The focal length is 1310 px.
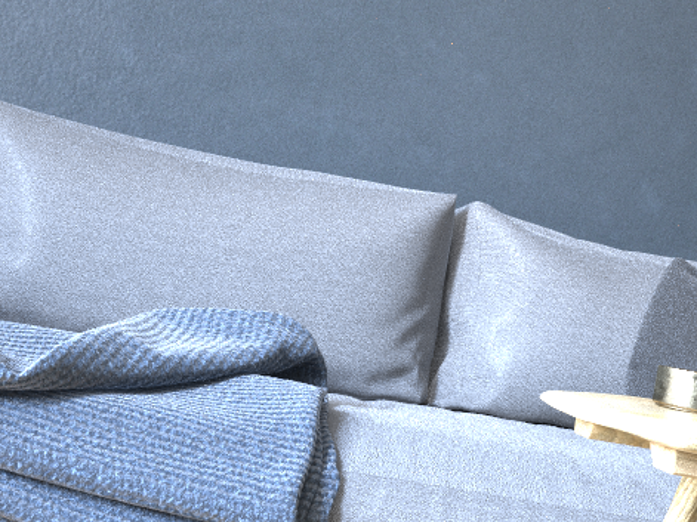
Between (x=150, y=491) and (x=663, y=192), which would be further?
(x=663, y=192)

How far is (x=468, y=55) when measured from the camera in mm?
2635

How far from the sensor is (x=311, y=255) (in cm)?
220

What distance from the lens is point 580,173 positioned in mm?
2673

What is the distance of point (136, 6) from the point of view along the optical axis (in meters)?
2.53

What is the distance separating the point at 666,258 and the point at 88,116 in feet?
3.70

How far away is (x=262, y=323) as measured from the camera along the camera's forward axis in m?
1.90

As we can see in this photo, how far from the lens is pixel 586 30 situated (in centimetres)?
267

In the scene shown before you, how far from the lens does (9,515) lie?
1.51 meters

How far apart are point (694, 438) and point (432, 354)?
1489mm

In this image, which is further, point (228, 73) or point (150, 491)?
point (228, 73)

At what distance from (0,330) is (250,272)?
0.50 meters

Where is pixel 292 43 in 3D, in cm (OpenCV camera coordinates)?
(-11, -43, 258)

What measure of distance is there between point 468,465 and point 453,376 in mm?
582

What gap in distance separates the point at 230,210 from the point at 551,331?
1.93 ft

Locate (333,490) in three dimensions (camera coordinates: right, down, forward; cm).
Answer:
(-2, 29, 164)

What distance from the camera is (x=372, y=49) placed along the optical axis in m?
2.61

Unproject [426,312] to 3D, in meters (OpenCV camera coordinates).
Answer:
(0.14, 0.09, 2.32)

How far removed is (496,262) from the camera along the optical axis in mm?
2313

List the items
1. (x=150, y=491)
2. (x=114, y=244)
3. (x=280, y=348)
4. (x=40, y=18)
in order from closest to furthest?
(x=150, y=491), (x=280, y=348), (x=114, y=244), (x=40, y=18)

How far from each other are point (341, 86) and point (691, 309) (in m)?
0.84

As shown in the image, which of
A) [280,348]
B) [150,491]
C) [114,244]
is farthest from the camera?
[114,244]

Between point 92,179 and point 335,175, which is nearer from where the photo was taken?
point 92,179
